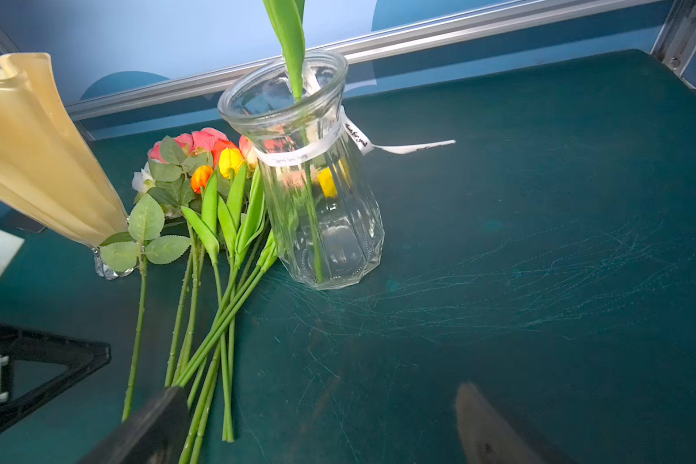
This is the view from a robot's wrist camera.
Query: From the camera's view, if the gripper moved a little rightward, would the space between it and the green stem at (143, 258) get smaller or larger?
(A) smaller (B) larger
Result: (B)
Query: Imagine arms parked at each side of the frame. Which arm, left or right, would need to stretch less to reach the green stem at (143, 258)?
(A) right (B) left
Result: (B)
